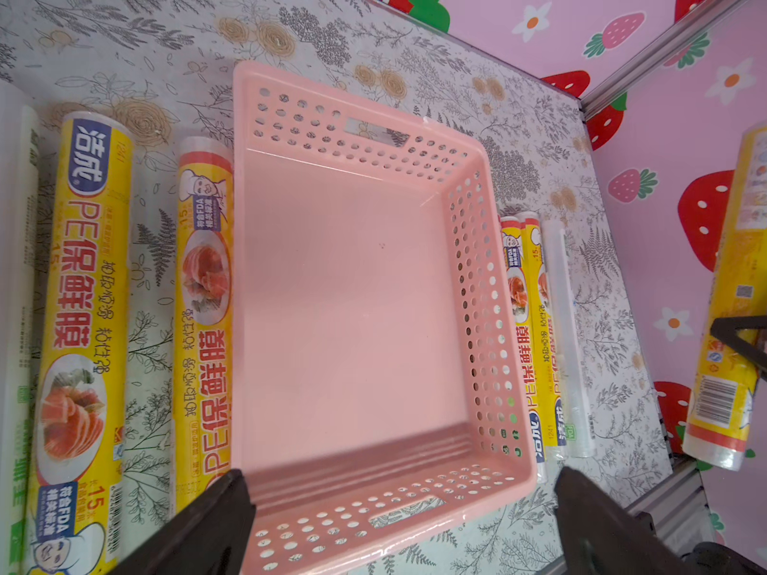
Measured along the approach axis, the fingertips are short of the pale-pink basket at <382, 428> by 6.4 in.
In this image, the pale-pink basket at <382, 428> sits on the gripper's left.
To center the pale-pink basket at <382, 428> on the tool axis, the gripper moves 1.0 in left and 6.3 in down.
